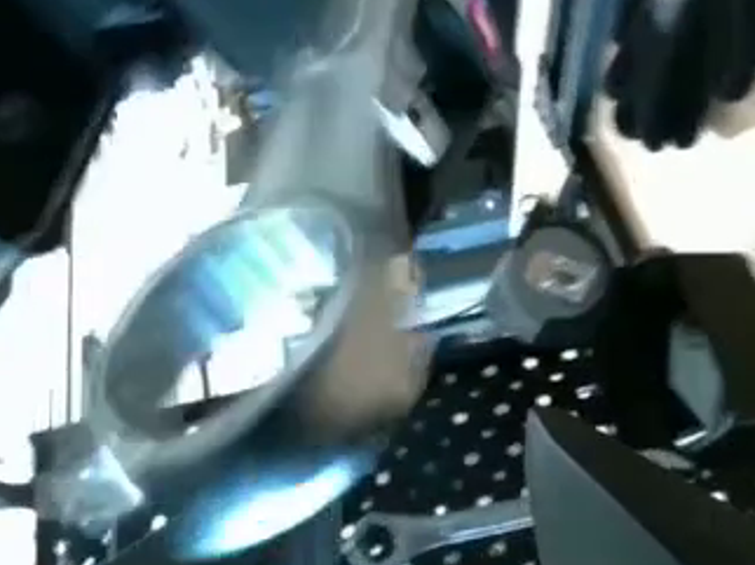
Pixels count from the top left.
If the black glove were knocked straight sideways toward the closer of the photo's left and right edges, which edge would it head for, right or left? right
Which way does the black glove travel if it's shoved outward, away from the photo's middle, right or left? right
